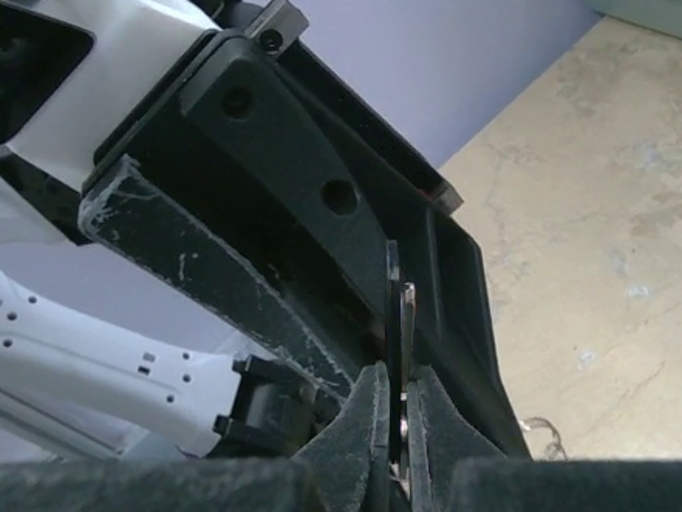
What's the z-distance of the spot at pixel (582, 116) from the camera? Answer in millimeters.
It's 680 mm away.
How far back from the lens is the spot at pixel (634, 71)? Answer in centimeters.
It's 67.0 cm away.
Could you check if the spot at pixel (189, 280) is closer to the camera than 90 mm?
no
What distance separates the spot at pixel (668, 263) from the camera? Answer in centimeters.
That's 51.4 cm.
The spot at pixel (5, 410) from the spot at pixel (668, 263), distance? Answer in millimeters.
approx 688 mm
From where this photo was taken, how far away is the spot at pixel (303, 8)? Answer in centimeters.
Looks like 69.0 cm.
